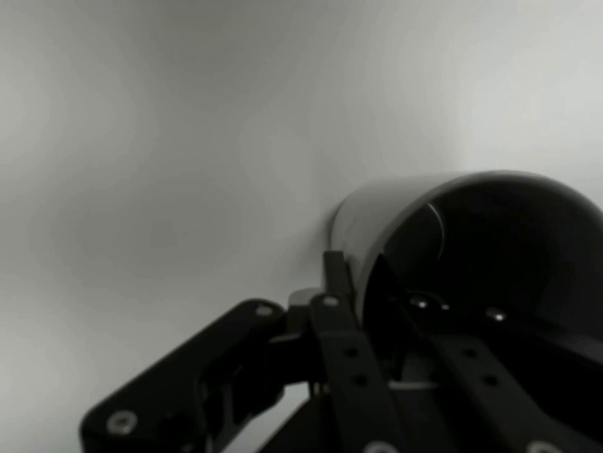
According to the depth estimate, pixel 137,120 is 0.250 meters from the camera.
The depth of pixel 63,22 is 0.241 meters.
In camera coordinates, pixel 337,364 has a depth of 0.095 meters.
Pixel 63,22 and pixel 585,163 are 0.292 meters apart.
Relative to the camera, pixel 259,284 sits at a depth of 0.266 meters.
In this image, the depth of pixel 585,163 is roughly 0.260 meters.
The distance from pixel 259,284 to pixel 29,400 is 0.162 meters.
